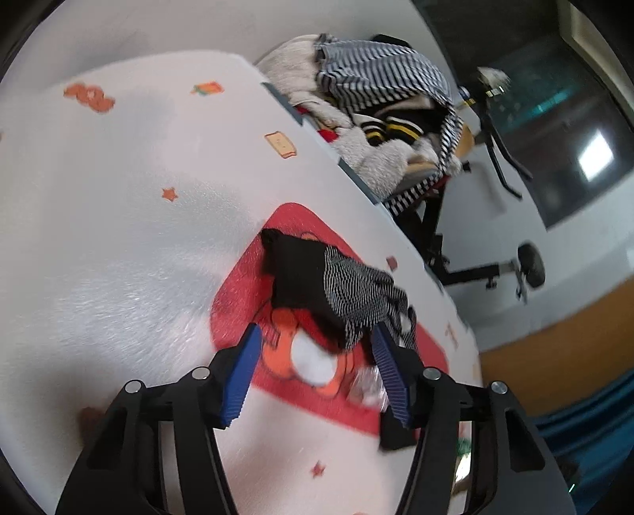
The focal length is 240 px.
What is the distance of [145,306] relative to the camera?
106 millimetres

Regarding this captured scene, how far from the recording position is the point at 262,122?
25.6 centimetres

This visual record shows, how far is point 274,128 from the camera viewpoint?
0.888 ft

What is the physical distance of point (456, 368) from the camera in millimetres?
390

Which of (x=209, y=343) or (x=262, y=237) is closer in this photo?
(x=209, y=343)

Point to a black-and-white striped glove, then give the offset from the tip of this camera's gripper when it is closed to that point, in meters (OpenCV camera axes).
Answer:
(337, 293), offset (0.017, -0.012, 0.054)

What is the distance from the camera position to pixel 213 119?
19.7cm

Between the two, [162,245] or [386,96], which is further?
[386,96]

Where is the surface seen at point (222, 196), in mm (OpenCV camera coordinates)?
(-72, -52, 174)

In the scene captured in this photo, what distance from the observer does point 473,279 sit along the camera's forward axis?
874 millimetres

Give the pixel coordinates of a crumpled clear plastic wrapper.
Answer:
(367, 388)

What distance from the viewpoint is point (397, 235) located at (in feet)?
1.356

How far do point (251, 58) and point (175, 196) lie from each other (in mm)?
768

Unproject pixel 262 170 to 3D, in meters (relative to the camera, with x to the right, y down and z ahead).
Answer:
(-0.052, -0.091, 0.222)

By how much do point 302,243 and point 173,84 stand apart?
219mm

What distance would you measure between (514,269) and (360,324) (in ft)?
3.166

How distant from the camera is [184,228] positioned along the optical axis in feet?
0.465

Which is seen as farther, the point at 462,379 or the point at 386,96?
the point at 386,96

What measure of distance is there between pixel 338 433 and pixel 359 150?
549mm
